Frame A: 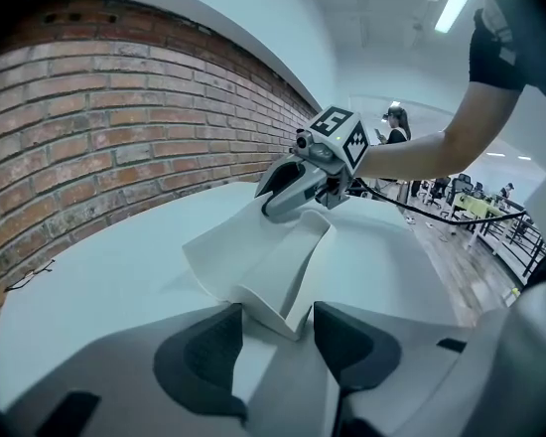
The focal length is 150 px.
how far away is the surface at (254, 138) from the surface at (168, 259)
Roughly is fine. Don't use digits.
thirty-three inches
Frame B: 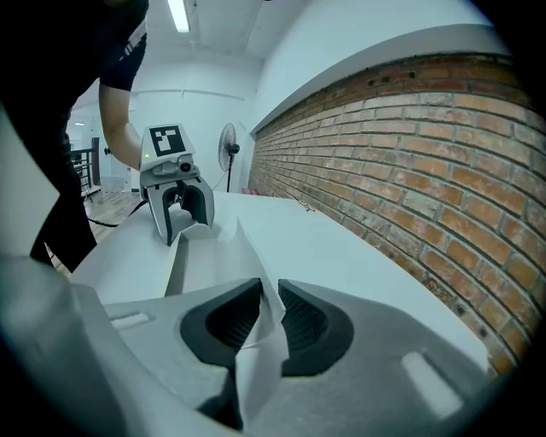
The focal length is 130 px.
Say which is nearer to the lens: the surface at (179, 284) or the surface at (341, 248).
the surface at (179, 284)
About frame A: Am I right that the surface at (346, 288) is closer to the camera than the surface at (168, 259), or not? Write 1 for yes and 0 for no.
1
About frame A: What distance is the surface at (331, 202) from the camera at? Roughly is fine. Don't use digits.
ten inches
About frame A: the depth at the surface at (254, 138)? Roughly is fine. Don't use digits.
thirty-three inches
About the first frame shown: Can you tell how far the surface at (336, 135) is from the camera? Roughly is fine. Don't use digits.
seven inches
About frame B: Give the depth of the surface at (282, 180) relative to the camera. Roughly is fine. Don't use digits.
forty-five inches
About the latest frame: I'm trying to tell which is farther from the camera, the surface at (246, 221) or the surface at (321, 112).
the surface at (321, 112)
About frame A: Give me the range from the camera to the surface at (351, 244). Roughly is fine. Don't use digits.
eight inches
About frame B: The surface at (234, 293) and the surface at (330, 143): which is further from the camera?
the surface at (330, 143)
